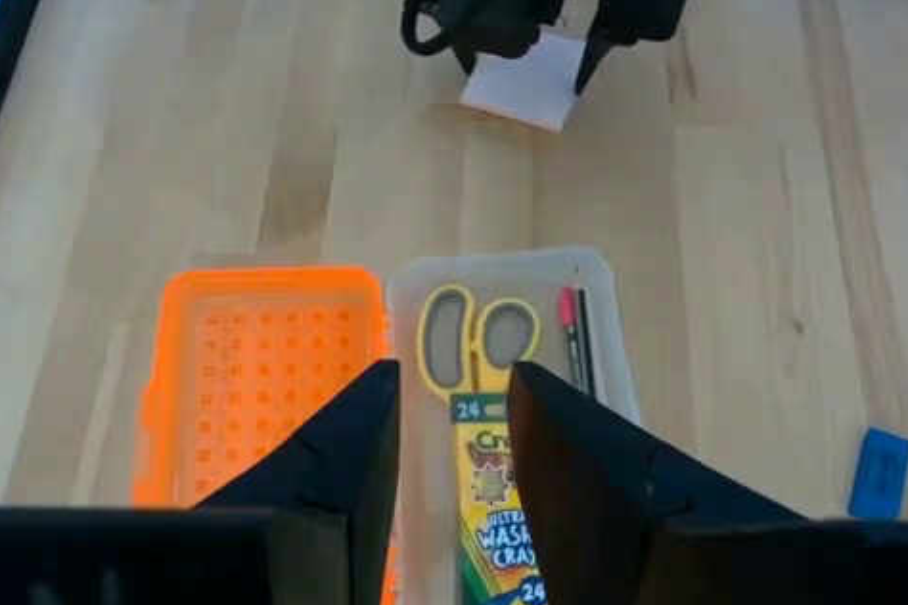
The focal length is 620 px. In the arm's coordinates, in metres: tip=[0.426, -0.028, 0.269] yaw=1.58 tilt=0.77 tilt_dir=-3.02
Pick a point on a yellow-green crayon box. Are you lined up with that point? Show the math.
Yellow-green crayon box: at (495, 512)
Going straight down, the gripper lands at: (473, 504)
Error right in the image ≈ 0.011 m
Error up in the image ≈ -0.004 m
Image right, in the arm's axes = (cos(yaw), sin(yaw)) = (cos(1.58), sin(1.58)) = (-0.009, 1.000)
Image up, in the arm's axes = (-sin(yaw), cos(yaw)) = (-1.000, -0.009)
Move = error right × image right + error up × image up = 0.011 × (-0.009, 1.000) + (-0.004) × (-1.000, -0.009) = (0.004, 0.011) m
Goal = tip + move = (0.426, -0.028) + (0.004, 0.011) = (0.430, -0.017) m
Distance to move = √(0.004² + 0.011²) = 0.012 m
Lined up (within 0.02 m)? 0.012 < 0.02, so yes
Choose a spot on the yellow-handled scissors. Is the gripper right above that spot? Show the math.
Yellow-handled scissors: at (476, 339)
Going straight down, the gripper lands at: (473, 504)
Error right in the image ≈ 0.006 m
Error up in the image ≈ 0.097 m
Image right, in the arm's axes = (cos(yaw), sin(yaw)) = (cos(1.58), sin(1.58)) = (-0.009, 1.000)
Image up, in the arm's axes = (-sin(yaw), cos(yaw)) = (-1.000, -0.009)
Move = error right × image right + error up × image up = 0.006 × (-0.009, 1.000) + 0.097 × (-1.000, -0.009) = (-0.097, 0.005) m
Goal = tip + move = (0.426, -0.028) + (-0.097, 0.005) = (0.329, -0.023) m
Distance to move = √((-0.097)² + 0.005²) = 0.097 m
Lined up (within 0.02 m)? 0.097 ≥ 0.02, so no
